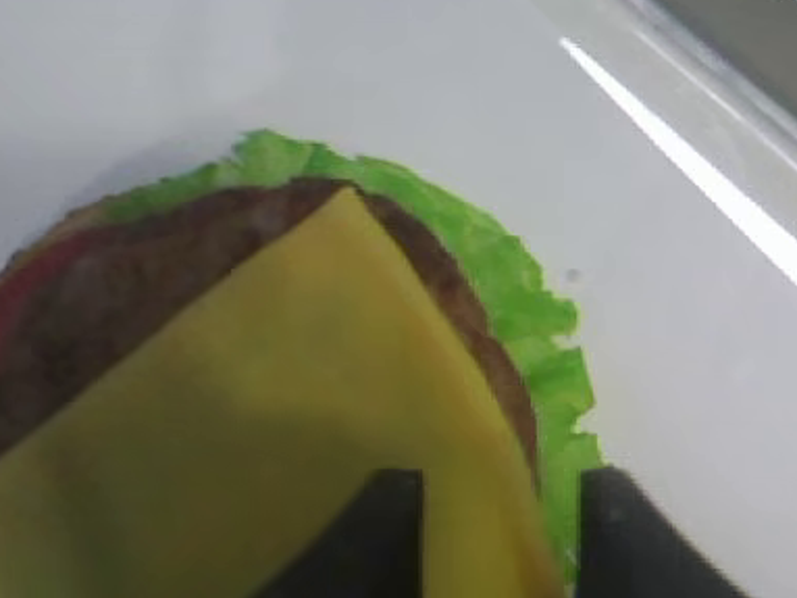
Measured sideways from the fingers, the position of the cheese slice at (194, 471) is 4.8 cm to the left.
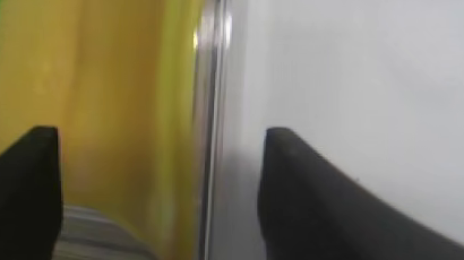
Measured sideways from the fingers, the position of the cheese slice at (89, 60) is 2.4 cm to the left.
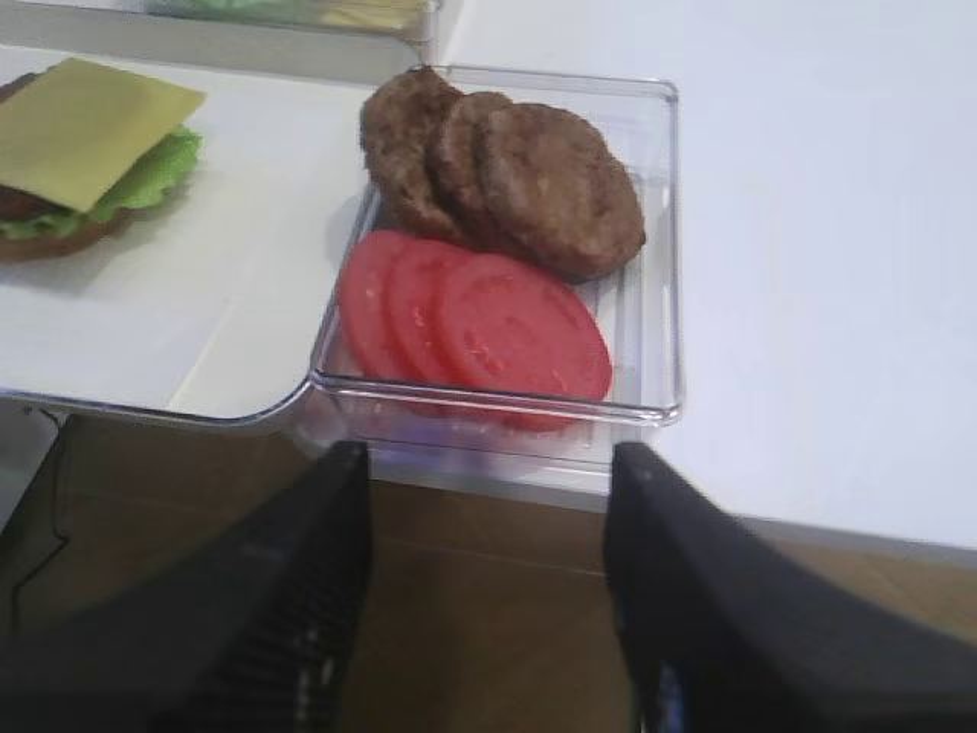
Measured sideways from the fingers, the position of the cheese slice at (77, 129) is 18.6 cm to the left.
